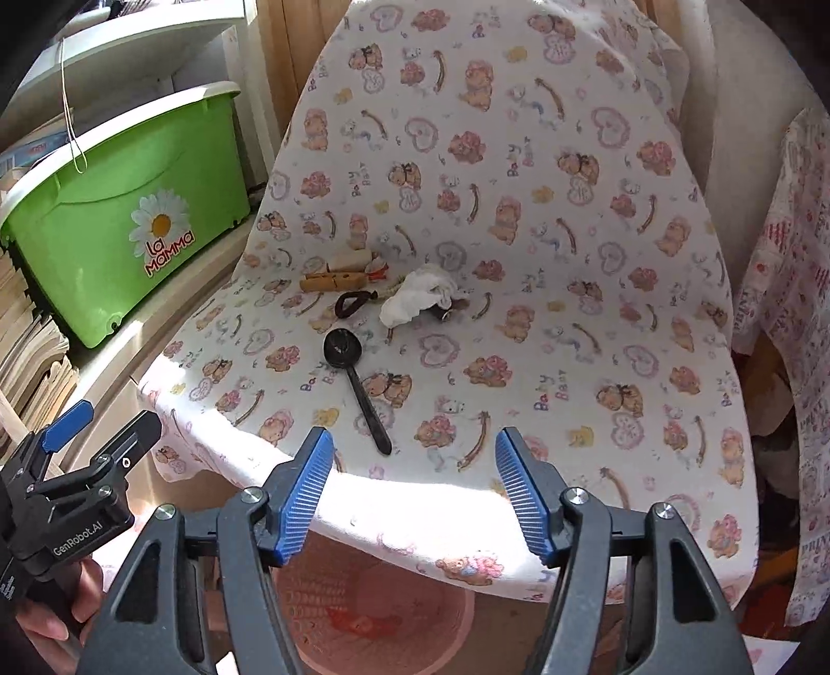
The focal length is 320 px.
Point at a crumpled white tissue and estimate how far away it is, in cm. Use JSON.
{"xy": [417, 300], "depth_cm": 24.0}
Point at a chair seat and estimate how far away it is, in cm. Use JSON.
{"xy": [519, 363], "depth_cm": 22.6}
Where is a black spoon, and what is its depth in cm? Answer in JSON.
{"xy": [343, 349], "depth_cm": 24.5}
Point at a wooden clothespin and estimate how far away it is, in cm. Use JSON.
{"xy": [332, 282], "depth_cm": 31.6}
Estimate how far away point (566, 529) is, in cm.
6.7
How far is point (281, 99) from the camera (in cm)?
45.9
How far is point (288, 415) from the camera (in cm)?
21.5
